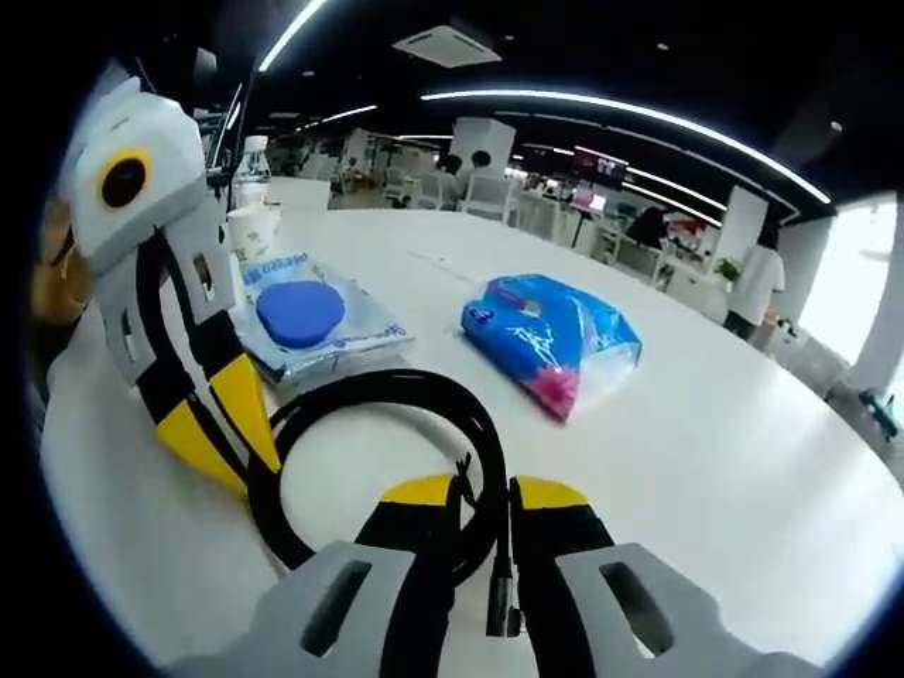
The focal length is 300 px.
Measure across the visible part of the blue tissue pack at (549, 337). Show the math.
Actual span ~ 8.8 cm
Edges: (514, 378), (588, 294)
Span in the image = sqrt((588 - 514)**2 + (378 - 294)**2) = 112 px
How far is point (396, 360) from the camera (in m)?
0.23
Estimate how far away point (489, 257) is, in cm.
56.2
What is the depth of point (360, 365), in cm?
21.1
